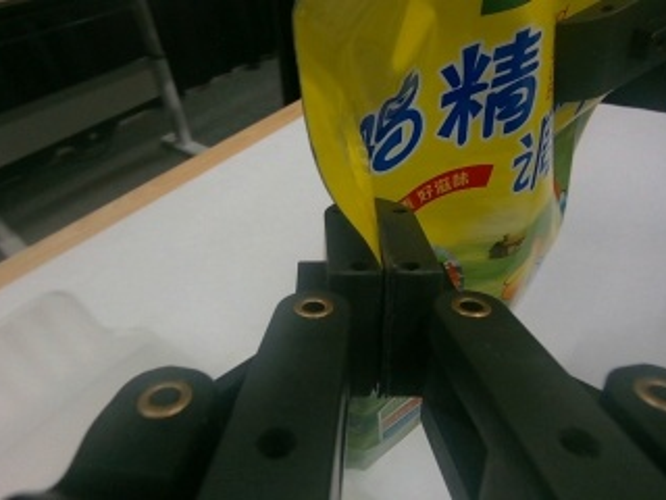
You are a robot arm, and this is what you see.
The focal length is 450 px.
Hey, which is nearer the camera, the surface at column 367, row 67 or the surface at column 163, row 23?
the surface at column 367, row 67
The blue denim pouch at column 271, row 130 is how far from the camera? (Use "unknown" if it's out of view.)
unknown
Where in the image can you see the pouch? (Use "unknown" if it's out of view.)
column 456, row 115
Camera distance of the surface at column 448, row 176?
10.8 cm
